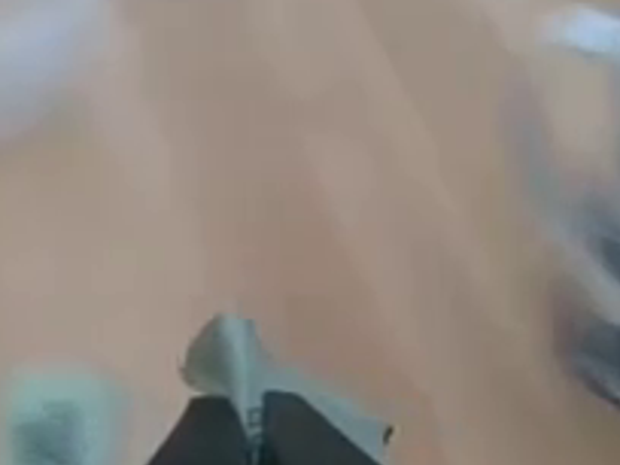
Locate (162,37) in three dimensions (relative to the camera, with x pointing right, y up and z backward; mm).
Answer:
(-60, 77, -396)

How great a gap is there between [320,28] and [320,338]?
0.150 m

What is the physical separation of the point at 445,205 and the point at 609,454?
101 mm

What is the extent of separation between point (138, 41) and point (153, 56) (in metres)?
0.011

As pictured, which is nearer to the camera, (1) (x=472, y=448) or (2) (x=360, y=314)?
(1) (x=472, y=448)

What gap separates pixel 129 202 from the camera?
0.339m

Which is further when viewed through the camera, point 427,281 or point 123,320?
point 427,281

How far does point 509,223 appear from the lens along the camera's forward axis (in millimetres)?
356

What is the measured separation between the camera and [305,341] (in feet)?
1.024

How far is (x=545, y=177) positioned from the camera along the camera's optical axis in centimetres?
37.2

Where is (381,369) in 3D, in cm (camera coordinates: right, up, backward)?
(2.1, -4.2, -31.0)

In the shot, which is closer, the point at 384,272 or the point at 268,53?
the point at 384,272

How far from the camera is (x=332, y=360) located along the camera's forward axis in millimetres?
309

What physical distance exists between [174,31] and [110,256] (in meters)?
0.117

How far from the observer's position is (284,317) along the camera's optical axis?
0.317m

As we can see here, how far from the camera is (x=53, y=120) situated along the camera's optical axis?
0.359 metres

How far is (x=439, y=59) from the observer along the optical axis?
40.8 cm
